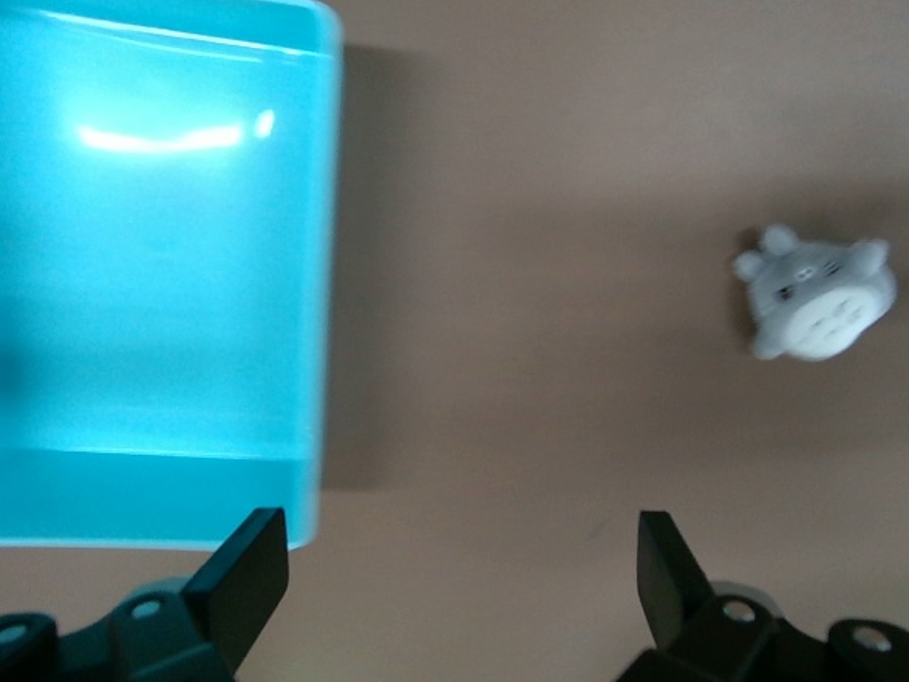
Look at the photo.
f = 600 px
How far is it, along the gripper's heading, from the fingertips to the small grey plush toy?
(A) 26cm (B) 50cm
(A)

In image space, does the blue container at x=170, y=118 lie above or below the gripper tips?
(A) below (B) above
(B)

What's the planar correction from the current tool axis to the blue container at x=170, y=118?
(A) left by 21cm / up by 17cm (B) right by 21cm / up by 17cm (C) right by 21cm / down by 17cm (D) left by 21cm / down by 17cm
(A)

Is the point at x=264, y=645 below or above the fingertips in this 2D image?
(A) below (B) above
(A)

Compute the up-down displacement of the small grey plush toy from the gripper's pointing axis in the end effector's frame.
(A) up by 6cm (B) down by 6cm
(A)

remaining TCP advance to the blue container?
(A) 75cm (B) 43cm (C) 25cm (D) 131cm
(C)

